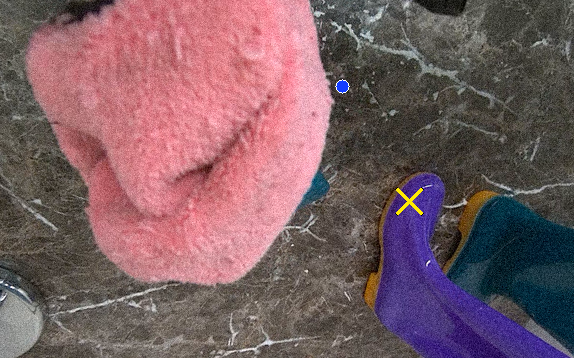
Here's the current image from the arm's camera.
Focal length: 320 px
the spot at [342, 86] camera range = 422 mm
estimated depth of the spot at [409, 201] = 472 mm
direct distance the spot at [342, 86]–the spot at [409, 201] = 179 mm
